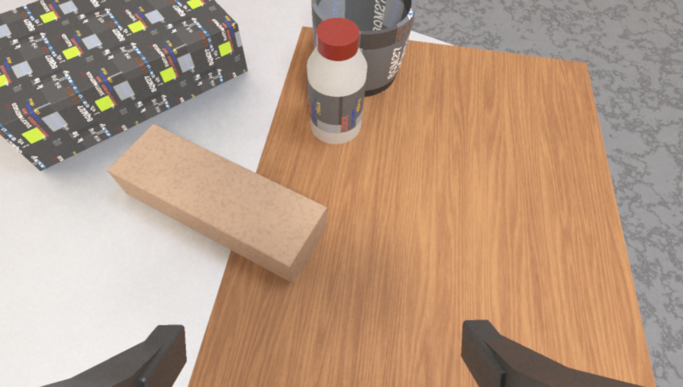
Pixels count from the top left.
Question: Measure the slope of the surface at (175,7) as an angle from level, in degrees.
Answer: about 0°

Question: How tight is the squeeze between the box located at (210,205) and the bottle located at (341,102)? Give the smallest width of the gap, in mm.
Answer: about 72 mm

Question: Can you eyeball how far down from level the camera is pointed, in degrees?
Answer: about 60°

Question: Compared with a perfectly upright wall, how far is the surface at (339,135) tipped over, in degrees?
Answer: about 1°

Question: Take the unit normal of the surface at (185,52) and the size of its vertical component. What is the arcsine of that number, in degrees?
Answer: about 0°

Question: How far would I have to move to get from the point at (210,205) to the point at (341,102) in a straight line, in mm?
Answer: about 123 mm

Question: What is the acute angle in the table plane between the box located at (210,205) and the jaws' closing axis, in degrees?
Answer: about 29°

